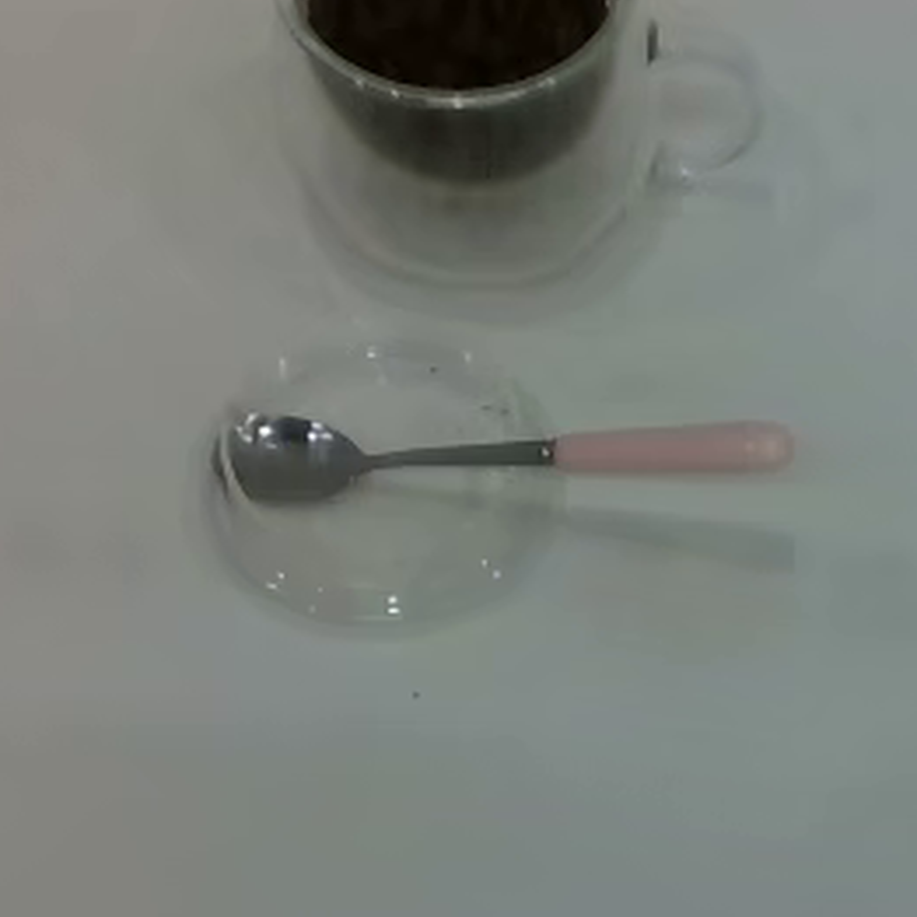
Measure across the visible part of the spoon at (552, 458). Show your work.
Actual size ≈ 14.2 cm
Edges: (225, 458), (789, 458)
Size in the image = 789 − 225 = 564 px
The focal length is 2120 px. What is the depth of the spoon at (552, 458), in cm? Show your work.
Distance = focal length × actual size ÷ size in the image = 2120 × 14.2 ÷ 564 = 53.4 cm
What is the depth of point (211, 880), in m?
0.49
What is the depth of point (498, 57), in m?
0.54
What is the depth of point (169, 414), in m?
0.55
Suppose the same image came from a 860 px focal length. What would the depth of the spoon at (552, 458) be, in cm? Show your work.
Distance = focal length × actual size ÷ size in the image = 860 × 14.2 ÷ 564 = 21.7 cm
